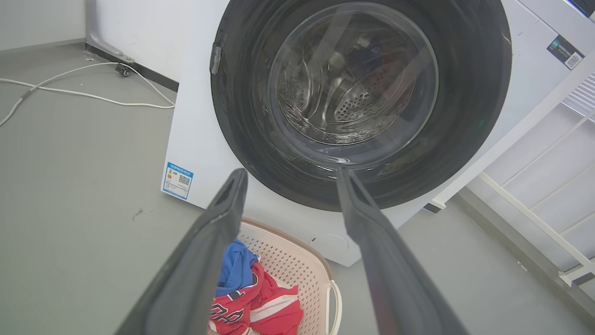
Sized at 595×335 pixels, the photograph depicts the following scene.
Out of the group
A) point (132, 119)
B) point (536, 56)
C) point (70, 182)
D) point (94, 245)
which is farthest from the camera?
point (132, 119)

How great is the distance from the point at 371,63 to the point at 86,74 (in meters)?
1.124

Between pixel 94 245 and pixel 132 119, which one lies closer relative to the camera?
pixel 94 245

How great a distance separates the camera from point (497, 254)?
1262mm

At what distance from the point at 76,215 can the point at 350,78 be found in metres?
0.691

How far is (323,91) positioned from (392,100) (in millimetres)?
138

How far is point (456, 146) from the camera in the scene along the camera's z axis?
405mm

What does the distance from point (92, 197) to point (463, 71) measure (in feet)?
2.763

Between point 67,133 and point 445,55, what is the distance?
3.232 feet

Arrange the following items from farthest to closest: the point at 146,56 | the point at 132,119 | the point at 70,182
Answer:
the point at 146,56, the point at 132,119, the point at 70,182

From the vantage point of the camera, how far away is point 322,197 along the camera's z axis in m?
0.502

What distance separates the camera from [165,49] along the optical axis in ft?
3.220

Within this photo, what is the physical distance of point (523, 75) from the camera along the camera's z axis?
1.187ft

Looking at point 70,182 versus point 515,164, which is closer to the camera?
point 70,182

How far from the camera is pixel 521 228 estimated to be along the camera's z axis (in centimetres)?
147.6

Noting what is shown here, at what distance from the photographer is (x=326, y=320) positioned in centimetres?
45.0

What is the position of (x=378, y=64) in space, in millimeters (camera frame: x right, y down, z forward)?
(153, -178, 417)

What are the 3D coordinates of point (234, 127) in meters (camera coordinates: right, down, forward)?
(-0.120, -0.065, 0.448)

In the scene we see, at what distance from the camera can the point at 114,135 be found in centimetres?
74.2

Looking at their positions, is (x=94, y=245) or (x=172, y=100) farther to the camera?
(x=172, y=100)

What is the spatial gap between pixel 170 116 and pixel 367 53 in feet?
2.729

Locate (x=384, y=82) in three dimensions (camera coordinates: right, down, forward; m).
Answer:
(0.171, -0.151, 0.436)

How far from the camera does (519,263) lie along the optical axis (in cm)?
128.4
